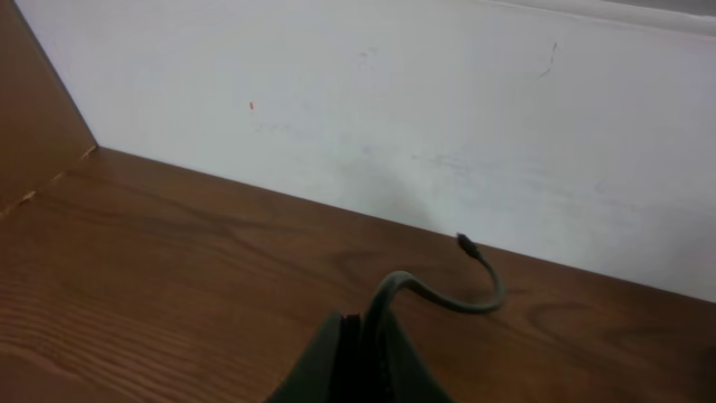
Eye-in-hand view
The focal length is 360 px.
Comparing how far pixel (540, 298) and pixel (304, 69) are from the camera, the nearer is pixel (304, 69).
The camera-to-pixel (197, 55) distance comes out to 49 centimeters.
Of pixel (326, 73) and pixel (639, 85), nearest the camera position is pixel (639, 85).
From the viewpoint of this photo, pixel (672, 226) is 47 centimeters away.
